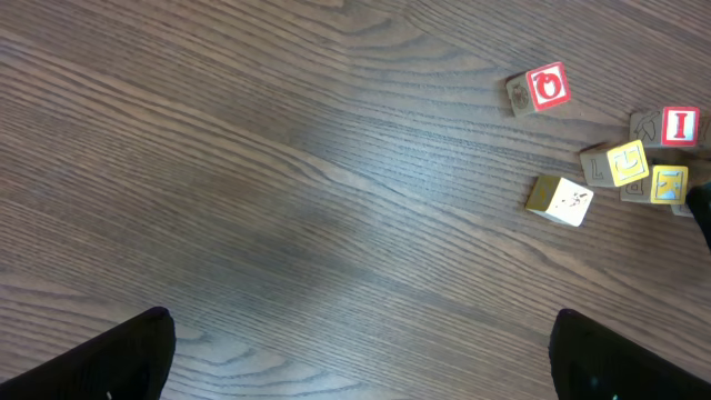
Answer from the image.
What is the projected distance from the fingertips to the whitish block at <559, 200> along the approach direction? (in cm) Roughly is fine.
17 centimetres

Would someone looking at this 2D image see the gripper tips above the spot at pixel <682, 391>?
yes

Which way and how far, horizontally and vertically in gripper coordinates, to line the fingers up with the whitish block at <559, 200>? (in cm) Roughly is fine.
15 centimetres to the right and 5 centimetres down

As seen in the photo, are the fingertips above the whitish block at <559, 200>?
no

